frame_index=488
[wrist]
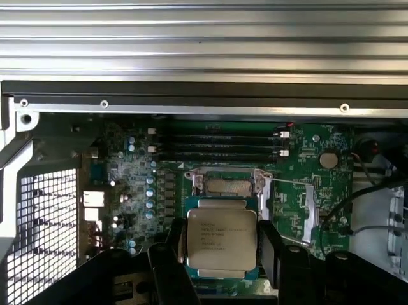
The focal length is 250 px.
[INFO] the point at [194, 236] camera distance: 14.5 centimetres.
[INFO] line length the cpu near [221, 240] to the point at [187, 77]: 23.1 centimetres.
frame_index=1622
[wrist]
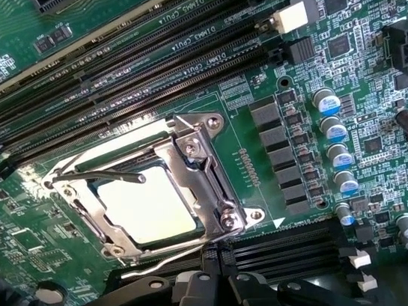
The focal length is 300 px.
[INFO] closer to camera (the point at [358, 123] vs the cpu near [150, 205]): The point at [358, 123].
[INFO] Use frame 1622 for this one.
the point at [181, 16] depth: 10.7 centimetres.
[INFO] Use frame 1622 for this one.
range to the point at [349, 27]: 10.6 centimetres.
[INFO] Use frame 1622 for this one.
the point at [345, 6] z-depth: 10.3 centimetres.
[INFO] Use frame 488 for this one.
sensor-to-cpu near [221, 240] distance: 14.3 centimetres.
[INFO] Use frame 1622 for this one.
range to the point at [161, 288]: 8.8 centimetres.
